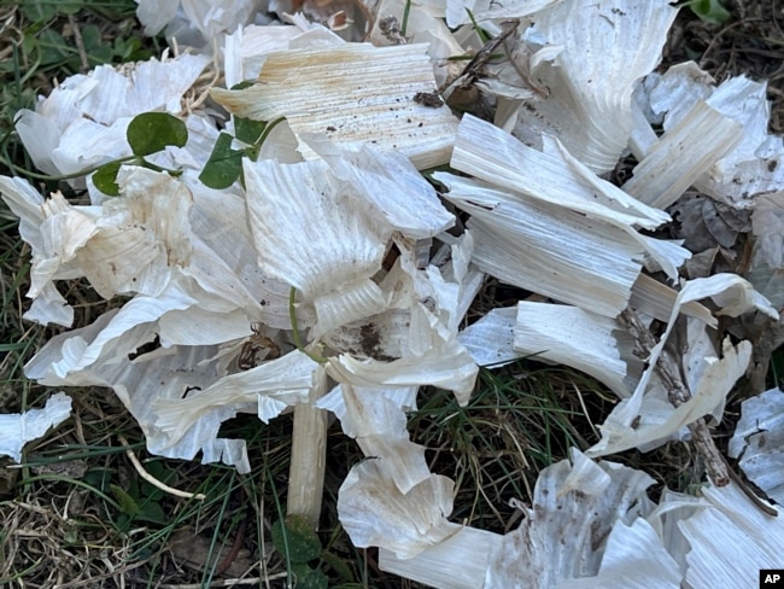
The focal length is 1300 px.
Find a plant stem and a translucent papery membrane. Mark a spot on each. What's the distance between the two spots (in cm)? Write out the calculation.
Plant stem: at (308, 456), depth: about 43.5 cm
Translucent papery membrane: at (548, 175), depth: about 42.9 cm
Offset across the image: about 12.2 cm
Depth offset = 43.5 - 42.9 = 0.6 cm
Straight-line distance = sqrt(offset across the image^2 + depth offset^2) = sqrt(12.2^2 + 0.6^2) = 12.2 cm
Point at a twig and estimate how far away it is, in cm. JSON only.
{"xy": [679, 398], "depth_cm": 42.7}
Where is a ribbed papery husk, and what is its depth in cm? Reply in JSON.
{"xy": [352, 99], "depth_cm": 44.1}
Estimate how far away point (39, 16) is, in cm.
51.8
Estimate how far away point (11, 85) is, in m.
0.51
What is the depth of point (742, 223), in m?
0.46
